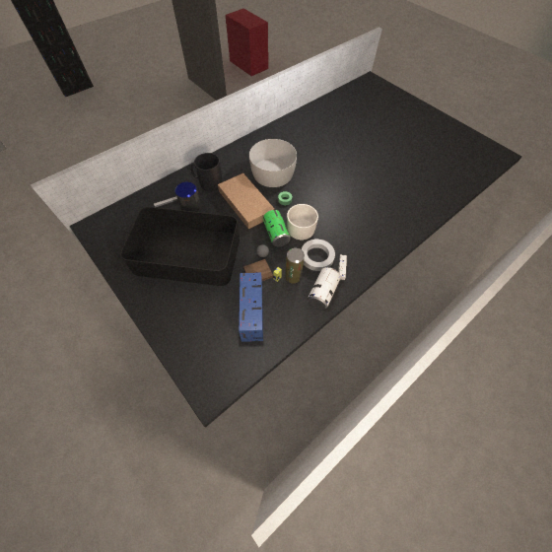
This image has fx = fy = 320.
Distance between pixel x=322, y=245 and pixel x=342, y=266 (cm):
10
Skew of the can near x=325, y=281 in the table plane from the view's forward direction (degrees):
25
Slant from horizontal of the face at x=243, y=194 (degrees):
0
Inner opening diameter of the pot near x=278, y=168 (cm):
18
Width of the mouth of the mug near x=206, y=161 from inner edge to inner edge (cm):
9
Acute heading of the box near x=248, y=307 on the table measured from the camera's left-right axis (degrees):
88
